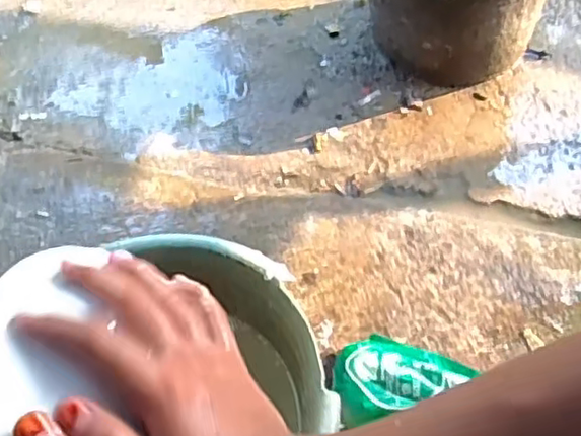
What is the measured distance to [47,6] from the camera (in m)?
1.164

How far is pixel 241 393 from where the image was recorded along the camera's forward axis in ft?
1.161

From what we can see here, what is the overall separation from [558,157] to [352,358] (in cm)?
42.6

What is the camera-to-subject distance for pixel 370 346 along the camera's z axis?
0.698m

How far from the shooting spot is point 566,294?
742 millimetres

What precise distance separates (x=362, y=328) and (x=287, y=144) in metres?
0.313

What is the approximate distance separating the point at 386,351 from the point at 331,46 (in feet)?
1.776

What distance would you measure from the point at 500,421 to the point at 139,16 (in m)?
1.009

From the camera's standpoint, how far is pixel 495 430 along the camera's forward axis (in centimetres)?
29.3

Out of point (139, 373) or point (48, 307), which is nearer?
point (139, 373)

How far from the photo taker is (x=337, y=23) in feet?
3.540

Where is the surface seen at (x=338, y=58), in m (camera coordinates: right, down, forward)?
(0.075, -0.252, 1.033)

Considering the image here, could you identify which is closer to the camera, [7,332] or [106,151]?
[7,332]

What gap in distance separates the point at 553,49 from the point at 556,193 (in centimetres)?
27.8

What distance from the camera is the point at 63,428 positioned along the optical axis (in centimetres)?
31.3

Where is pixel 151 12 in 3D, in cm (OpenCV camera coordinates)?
(-24.2, -35.8, 113.5)

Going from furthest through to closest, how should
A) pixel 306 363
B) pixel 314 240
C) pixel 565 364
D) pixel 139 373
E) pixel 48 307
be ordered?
pixel 314 240
pixel 306 363
pixel 48 307
pixel 139 373
pixel 565 364

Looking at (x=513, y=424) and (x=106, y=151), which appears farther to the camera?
(x=106, y=151)

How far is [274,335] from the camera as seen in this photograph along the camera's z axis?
61.0cm

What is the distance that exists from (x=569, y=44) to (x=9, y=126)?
34.02 inches

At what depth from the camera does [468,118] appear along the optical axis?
3.104 feet

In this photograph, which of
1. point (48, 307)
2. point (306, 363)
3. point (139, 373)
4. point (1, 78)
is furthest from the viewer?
point (1, 78)

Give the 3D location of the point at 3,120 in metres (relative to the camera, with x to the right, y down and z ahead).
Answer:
(-0.437, -0.150, 1.005)
